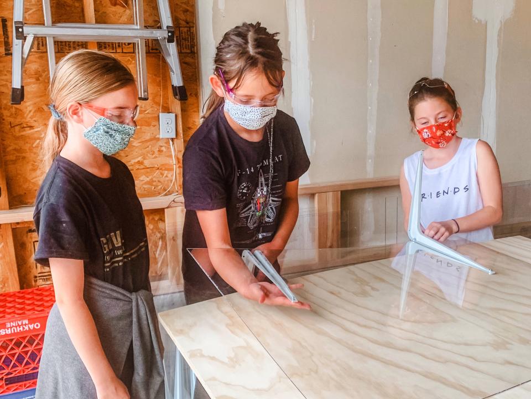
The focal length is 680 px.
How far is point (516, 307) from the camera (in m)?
1.317
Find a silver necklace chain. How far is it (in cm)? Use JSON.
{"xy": [271, 170], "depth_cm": 175.1}
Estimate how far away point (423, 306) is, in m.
1.297
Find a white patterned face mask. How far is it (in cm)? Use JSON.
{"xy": [250, 114], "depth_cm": 163.7}
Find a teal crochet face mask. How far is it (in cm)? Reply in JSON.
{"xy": [109, 135], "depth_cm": 149.0}
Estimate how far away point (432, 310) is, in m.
1.286
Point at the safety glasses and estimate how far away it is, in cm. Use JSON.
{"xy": [246, 101], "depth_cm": 162.4}
